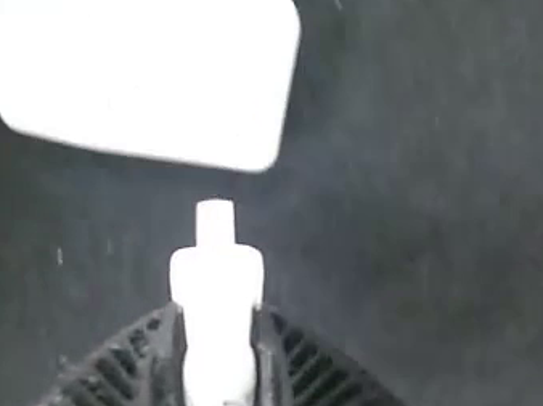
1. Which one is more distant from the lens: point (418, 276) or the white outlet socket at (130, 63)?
Point (418, 276)
